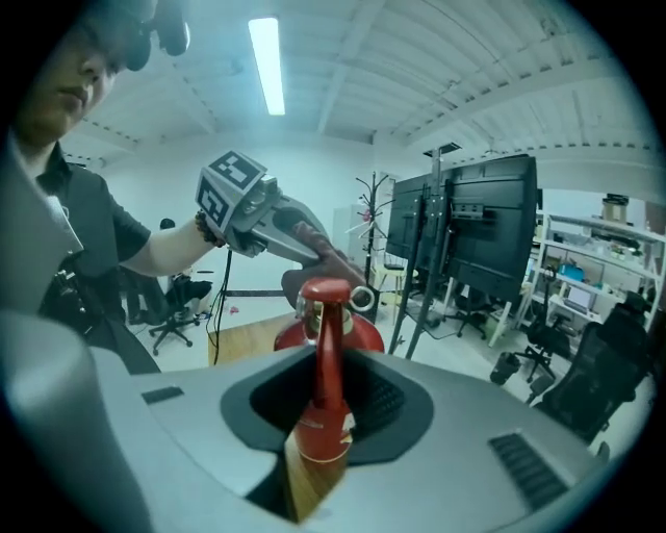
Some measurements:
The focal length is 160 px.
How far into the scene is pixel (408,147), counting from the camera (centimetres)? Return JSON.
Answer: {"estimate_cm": 223.9}
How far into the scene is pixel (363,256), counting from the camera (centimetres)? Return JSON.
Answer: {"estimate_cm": 201.2}
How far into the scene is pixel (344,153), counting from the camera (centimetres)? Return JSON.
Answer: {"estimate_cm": 223.7}
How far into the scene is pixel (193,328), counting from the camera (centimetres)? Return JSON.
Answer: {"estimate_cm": 152.4}
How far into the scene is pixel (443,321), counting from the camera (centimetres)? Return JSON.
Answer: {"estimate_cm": 194.3}
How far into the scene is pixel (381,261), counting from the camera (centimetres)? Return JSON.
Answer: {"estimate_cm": 217.4}
